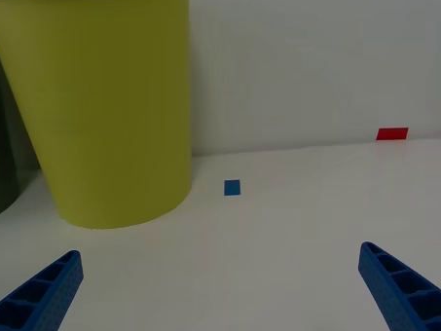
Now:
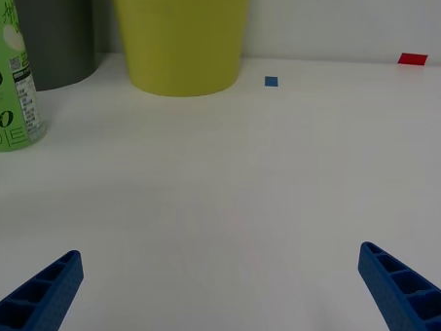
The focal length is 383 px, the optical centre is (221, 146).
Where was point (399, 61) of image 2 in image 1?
[377, 138]
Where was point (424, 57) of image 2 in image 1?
[405, 130]
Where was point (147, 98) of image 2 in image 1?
[77, 236]
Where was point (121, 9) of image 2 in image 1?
[32, 131]
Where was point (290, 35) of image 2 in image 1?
[250, 124]
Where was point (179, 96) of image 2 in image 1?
[119, 227]
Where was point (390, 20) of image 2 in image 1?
[359, 95]
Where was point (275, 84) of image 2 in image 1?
[237, 190]
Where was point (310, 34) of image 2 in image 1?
[272, 121]
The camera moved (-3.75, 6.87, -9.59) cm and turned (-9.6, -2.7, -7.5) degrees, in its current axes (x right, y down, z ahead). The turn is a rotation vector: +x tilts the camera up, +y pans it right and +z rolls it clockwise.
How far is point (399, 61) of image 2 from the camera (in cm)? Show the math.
Match in image 1: (377, 138)
Lens distortion: small
With the camera's turn undone = (377, 138) rotated by (9.6, 2.7, 7.5) degrees = (405, 95)
Shift in y = 95 − 61 = 34 px
Pixels from centre = 95 − 146 = -51 px
Depth = (focal length × move down − pixels from centre × move ahead) / shift = (383 × 6.87 − (-51) × (-9.59)) / 34 = (2631.21 − 489.09) / 34 = 2142.12 / 34 = 63.0 cm
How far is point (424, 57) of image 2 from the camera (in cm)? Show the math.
Match in image 1: (405, 130)
Lens distortion: small
With the camera's turn undone = (405, 130) rotated by (9.6, 2.7, 7.5) degrees = (436, 90)
Shift in y = 90 − 57 = 33 px
Pixels from centre = 90 − 146 = -56 px
Depth = (focal length × move down − pixels from centre × move ahead) / shift = (383 × 6.87 − (-56) × (-9.59)) / 33 = (2631.21 − 537.04) / 33 = 2094.17 / 33 = 63.5 cm
